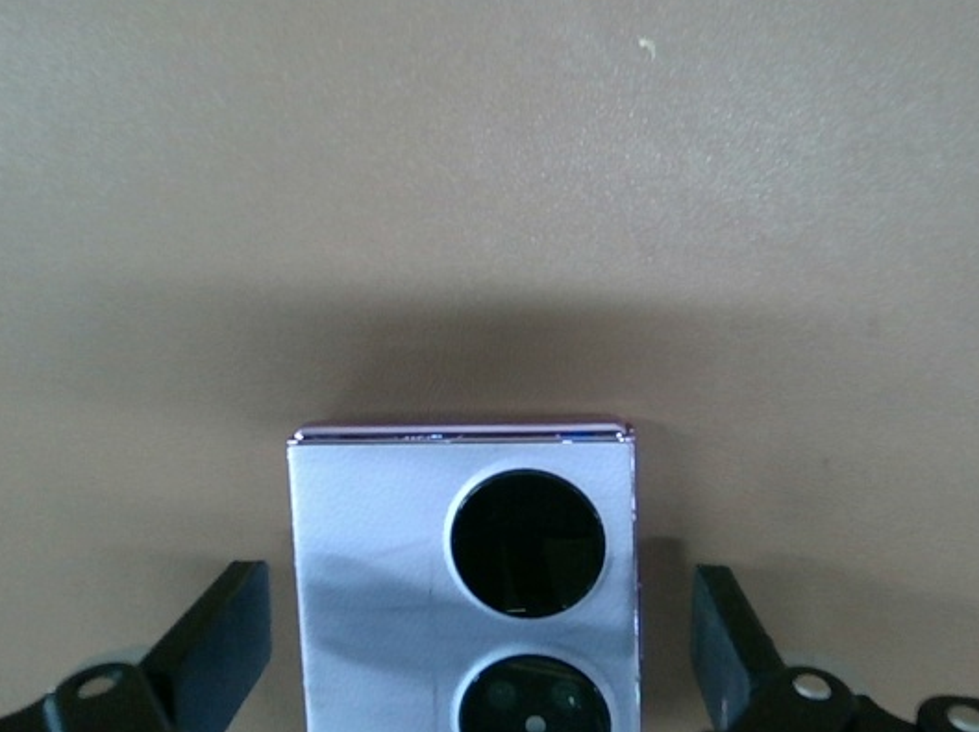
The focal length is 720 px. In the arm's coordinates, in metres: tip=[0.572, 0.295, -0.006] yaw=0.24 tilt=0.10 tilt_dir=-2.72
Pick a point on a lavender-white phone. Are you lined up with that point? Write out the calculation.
Lavender-white phone: at (384, 588)
Spot straight below the gripper: (482, 580)
Gap right in the image ≈ -0.018 m
Gap up in the image ≈ 0.005 m
Image right, in the arm's axes = (cos(yaw), sin(yaw)) = (cos(0.24), sin(0.24)) = (0.971, 0.238)
Image up, in the arm's axes = (-sin(yaw), cos(yaw)) = (-0.238, 0.971)
Move = gap right × image right + gap up × image up = -0.018 × (0.971, 0.238) + 0.005 × (-0.238, 0.971) = (-0.019, 0.001) m
Target = tip + move = (0.572, 0.295) + (-0.019, 0.001) = (0.553, 0.296) m
Distance to move = √((-0.019)² + 0.001²) = 0.019 m
Lined up (within 0.02 m)? 0.019 < 0.02, so yes
